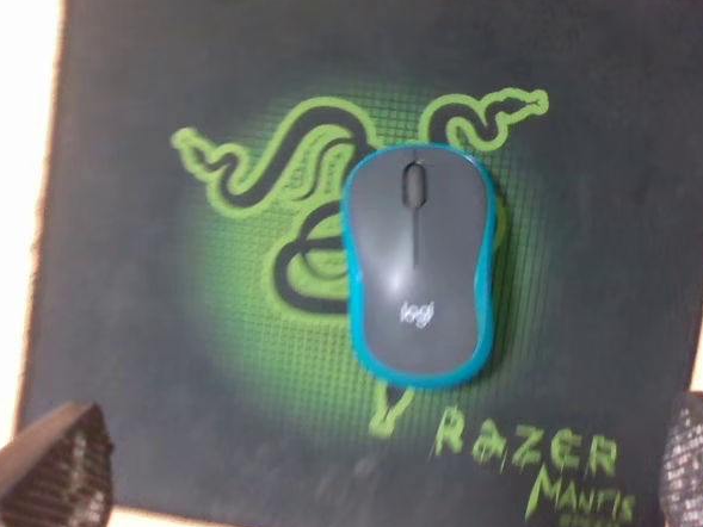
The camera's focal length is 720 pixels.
Q1. Guess how far the spot at pixel [690, 411] is from the lens. [meters]
A1. Approximately 0.113 metres.

Q2. is the spot at pixel [455, 421] closer than 0.65 metres to the camera
(yes/no)
A2. Yes.

Q3. Could you work out the distance between the spot at pixel [501, 297] and the spot at pixel [368, 521]? [meters]
A3. Approximately 0.110 metres.

Q4. Tell me how far into the scene the spot at pixel [301, 208] sits, measured from the camera. [meters]
A4. Approximately 0.309 metres.

Q5. Distance from the spot at pixel [455, 421] to the spot at pixel [690, 411]? [meters]
A5. Approximately 0.195 metres.

